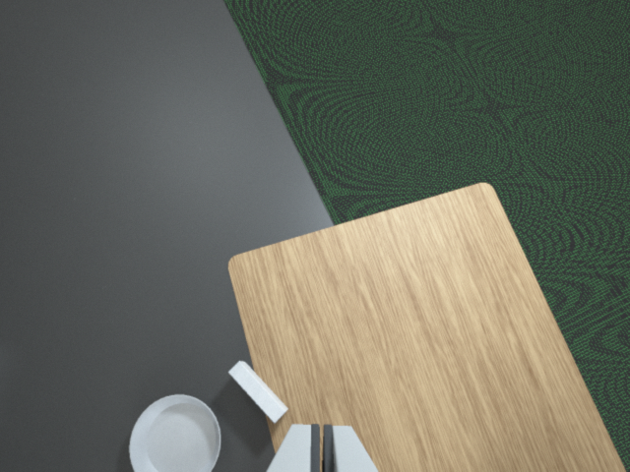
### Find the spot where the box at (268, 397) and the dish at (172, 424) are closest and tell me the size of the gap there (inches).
1.7in

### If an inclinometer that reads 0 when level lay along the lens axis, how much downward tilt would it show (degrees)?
73°

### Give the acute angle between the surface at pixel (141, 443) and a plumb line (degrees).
29°

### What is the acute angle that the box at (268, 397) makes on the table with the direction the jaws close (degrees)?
43°

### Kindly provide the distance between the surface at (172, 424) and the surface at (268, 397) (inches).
4.9in

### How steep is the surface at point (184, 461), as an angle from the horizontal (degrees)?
0°

